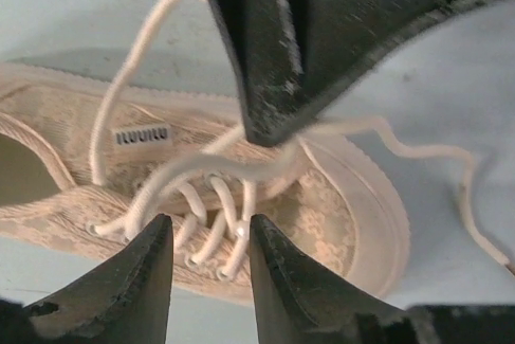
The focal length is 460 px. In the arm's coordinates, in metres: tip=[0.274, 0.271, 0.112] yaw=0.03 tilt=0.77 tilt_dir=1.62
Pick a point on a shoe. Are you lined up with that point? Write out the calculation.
Shoe: pixel (53, 161)
Spot straight below the gripper: (213, 196)
Gap right in the image: about -0.063 m
Gap up in the image: about 0.019 m
Image right, in the arm's axes = (cos(yaw), sin(yaw)) = (cos(0.03), sin(0.03)) = (1.000, 0.030)
Image up, in the arm's axes = (-sin(yaw), cos(yaw)) = (-0.030, 1.000)
Move = gap right * image right + gap up * image up = -0.063 * (1.000, 0.030) + 0.019 * (-0.030, 1.000) = (-0.064, 0.017) m
New position = tip + move = (0.274, 0.271) + (-0.064, 0.017) = (0.210, 0.288) m
Distance to move = sqrt((-0.064)^2 + 0.017^2) = 0.066 m
Lined up (within 0.02 m)? 0.066 >= 0.02, so no
